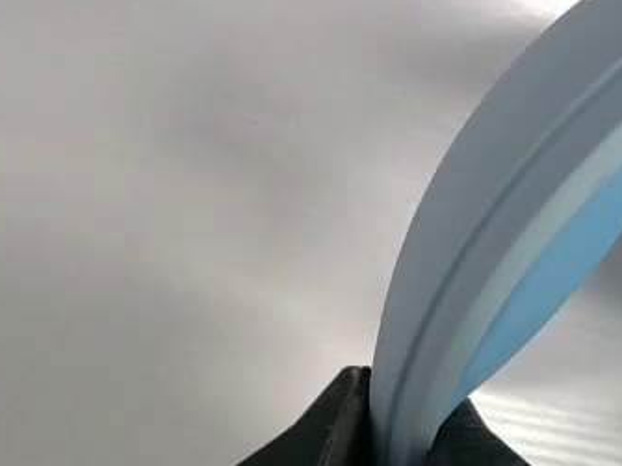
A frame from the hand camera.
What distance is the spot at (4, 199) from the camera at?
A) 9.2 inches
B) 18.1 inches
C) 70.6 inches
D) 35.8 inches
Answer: A)
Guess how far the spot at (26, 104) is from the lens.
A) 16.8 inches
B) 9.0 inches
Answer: B)
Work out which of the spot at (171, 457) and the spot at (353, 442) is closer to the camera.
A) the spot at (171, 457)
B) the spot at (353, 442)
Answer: B)
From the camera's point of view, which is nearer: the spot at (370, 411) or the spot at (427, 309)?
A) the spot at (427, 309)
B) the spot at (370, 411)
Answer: A)
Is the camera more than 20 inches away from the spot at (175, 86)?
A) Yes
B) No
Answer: B)
